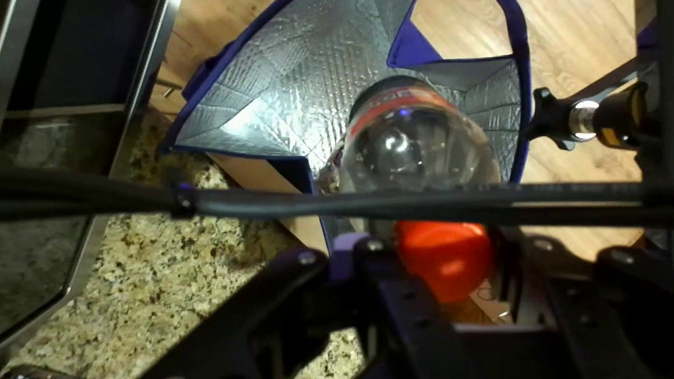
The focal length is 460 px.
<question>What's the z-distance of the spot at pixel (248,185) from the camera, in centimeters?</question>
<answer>Roughly 56.9 centimeters.</answer>
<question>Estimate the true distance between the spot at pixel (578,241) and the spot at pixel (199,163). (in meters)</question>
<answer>Roughly 1.374 meters.</answer>
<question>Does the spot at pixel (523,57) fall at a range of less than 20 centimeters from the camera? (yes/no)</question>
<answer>No.</answer>
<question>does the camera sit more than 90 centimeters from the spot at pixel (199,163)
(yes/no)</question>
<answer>No.</answer>
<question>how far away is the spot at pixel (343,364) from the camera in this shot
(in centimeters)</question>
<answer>Roughly 60.1 centimeters.</answer>
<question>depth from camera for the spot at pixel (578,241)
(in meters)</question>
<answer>Roughly 1.519 meters.</answer>
